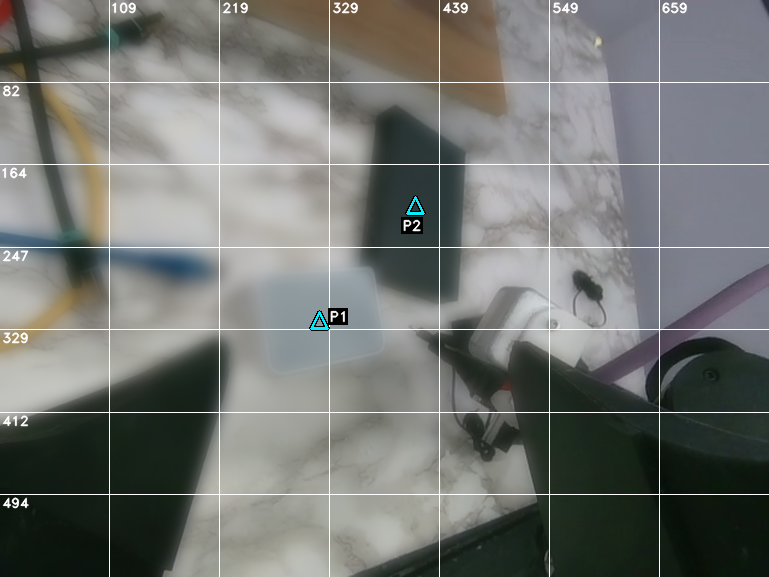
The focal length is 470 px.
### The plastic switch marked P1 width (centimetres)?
7.0 cm

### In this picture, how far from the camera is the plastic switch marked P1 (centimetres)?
33.8 cm

